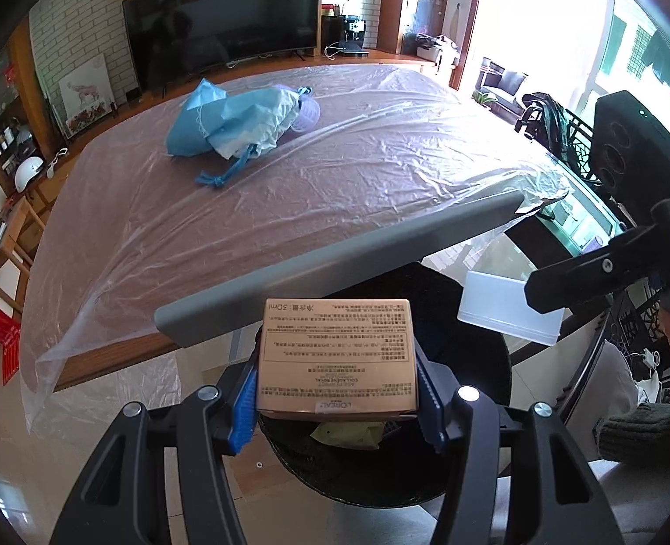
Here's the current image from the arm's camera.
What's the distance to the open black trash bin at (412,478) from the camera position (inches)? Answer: 6.3 inches.
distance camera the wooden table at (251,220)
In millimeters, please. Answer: 181 millimeters.
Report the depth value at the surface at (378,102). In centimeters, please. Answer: 31.1 centimeters.
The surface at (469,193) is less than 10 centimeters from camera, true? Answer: No.
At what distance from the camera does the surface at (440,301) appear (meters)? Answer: 0.265 meters.
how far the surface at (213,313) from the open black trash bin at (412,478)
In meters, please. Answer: 0.191 meters.
